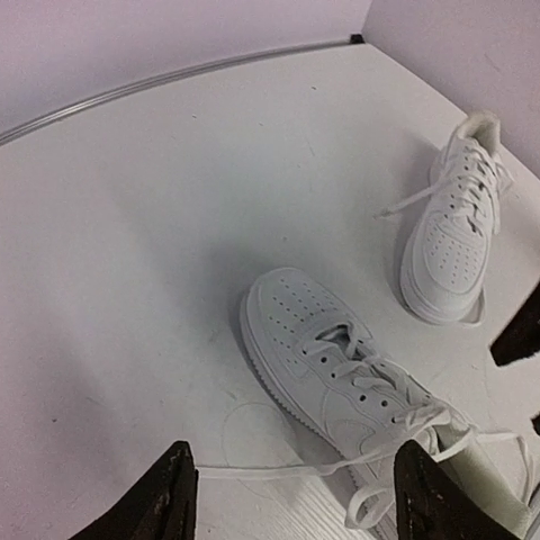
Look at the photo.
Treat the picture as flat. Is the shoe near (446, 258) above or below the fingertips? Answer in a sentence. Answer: In the picture, the shoe near (446, 258) is above the fingertips.
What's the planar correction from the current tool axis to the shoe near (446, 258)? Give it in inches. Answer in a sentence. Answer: To center the shoe near (446, 258) on the tool axis, the gripper moves 5.5 inches right and 2.4 inches down.
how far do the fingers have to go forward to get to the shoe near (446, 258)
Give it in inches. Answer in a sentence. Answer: Measured along the approach axis, the fingertips are short of the shoe near (446, 258) by 10.2 inches.
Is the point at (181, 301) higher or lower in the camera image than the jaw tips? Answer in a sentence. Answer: The point at (181, 301) is higher in the camera image.
